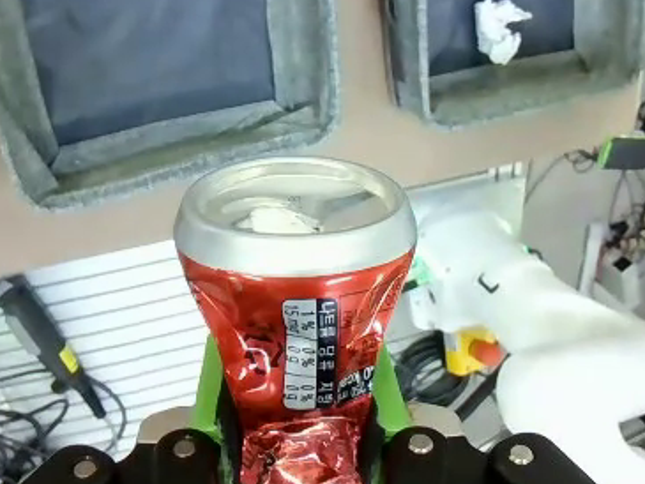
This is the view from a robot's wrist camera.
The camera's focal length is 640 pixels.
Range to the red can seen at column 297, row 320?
4.7 inches from the camera.
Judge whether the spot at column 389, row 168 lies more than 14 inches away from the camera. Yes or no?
Yes
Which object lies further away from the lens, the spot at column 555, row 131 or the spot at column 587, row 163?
The more distant is the spot at column 587, row 163.
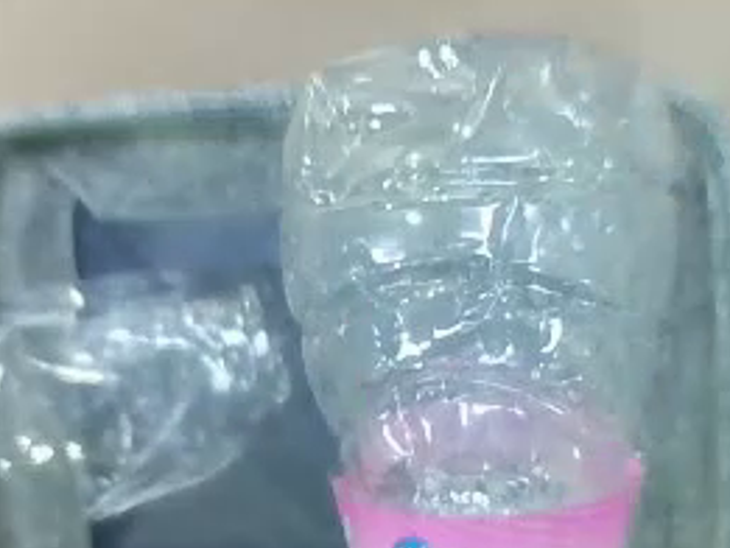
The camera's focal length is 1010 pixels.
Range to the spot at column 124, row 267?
15.7 inches from the camera.
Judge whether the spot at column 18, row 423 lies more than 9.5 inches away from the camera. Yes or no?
Yes
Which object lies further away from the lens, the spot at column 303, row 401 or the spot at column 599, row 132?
The more distant is the spot at column 303, row 401.
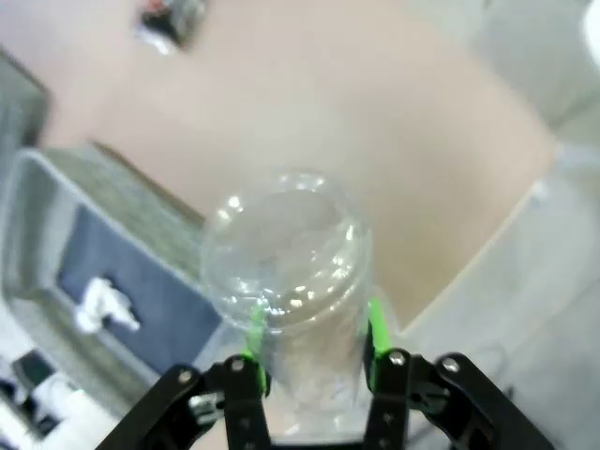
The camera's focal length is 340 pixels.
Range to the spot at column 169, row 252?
9.5 inches from the camera.
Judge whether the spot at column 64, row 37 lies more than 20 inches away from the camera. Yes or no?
No
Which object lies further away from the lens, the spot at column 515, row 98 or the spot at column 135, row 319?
The more distant is the spot at column 135, row 319.
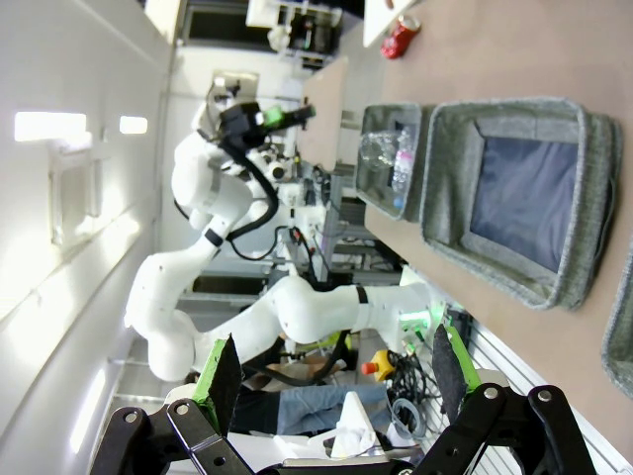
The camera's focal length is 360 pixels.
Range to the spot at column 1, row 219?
59.6 inches from the camera.
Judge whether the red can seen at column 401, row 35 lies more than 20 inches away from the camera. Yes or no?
Yes
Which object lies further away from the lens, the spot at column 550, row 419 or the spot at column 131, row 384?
The more distant is the spot at column 131, row 384.
